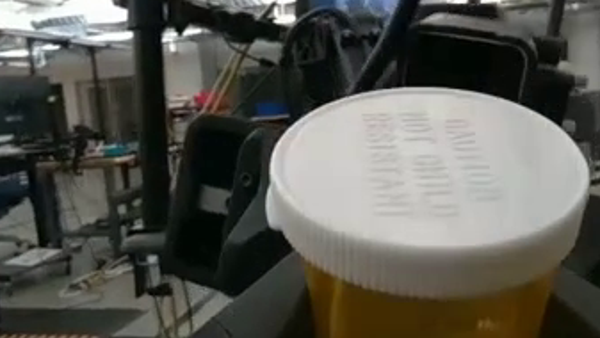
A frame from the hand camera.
width (the white cap at (429,178)) ... 43 mm.
the white cap at (429,178) camera depth ... 81 mm.
